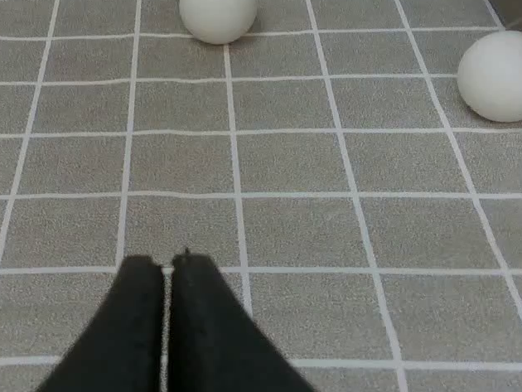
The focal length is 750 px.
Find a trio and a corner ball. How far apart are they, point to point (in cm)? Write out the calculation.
Trio: pixel (218, 5), depth ≈ 38.8 cm
Corner ball: pixel (505, 75), depth ≈ 33.5 cm
Gap across the image ≈ 13.0 cm
Depth gap = 38.8 - 33.5 = 5.3 cm
Total distance = √(gap across the image² + depth gap²) = √(13.0² + 5.3²) = 14.0 cm
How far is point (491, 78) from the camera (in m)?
0.338
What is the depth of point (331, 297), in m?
0.279
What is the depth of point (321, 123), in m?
0.352
